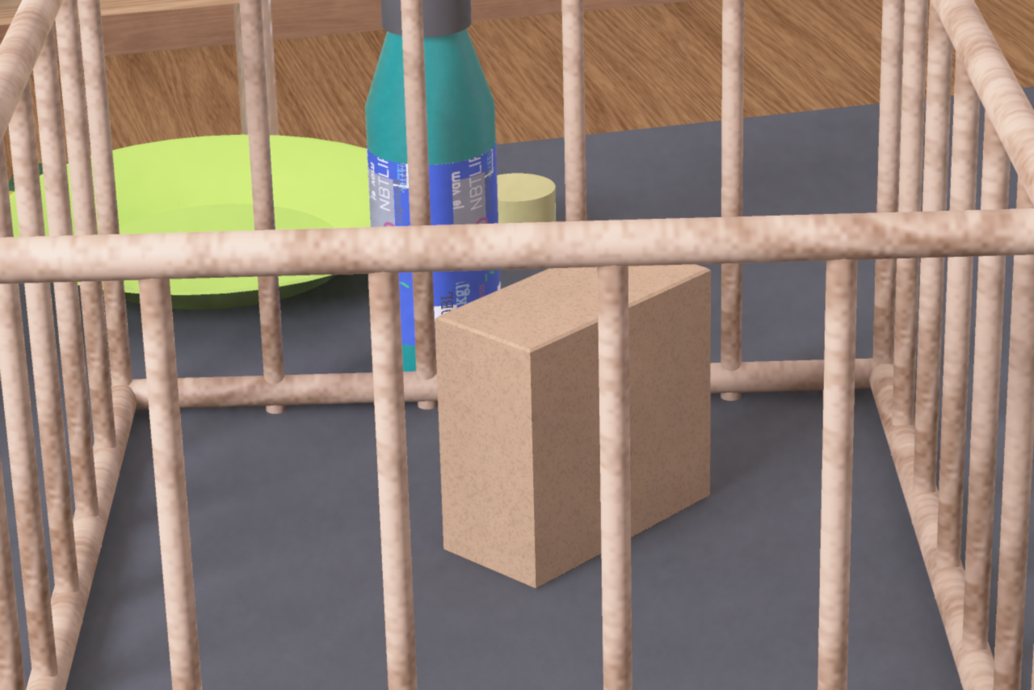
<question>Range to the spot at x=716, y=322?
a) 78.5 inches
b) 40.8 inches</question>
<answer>b</answer>
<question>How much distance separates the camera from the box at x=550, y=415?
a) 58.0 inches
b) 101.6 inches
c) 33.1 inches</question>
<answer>c</answer>
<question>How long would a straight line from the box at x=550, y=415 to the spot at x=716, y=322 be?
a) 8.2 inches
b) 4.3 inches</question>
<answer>a</answer>
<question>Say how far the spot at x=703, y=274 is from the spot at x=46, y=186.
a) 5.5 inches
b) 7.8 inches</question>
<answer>b</answer>
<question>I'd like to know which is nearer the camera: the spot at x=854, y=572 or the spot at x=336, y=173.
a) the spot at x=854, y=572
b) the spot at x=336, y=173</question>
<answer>a</answer>
